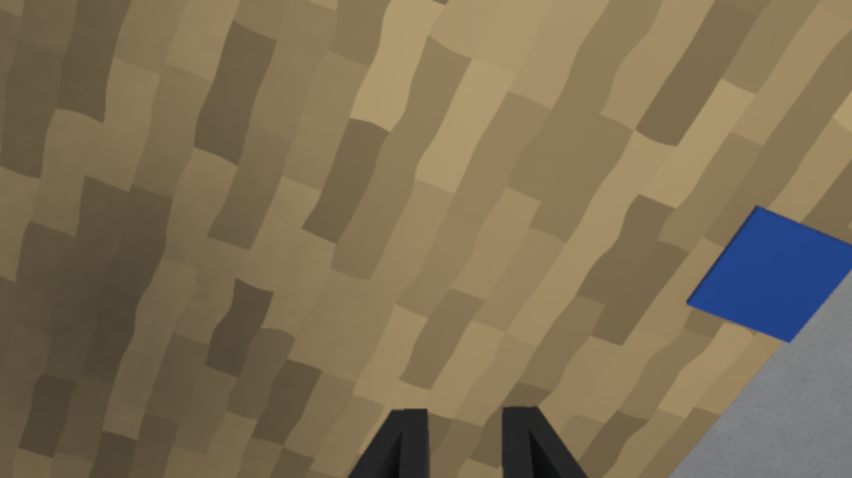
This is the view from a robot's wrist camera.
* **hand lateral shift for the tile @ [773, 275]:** 16.5 cm to the right
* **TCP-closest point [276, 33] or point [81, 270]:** Point [276, 33]
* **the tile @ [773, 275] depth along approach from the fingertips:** 30.7 cm
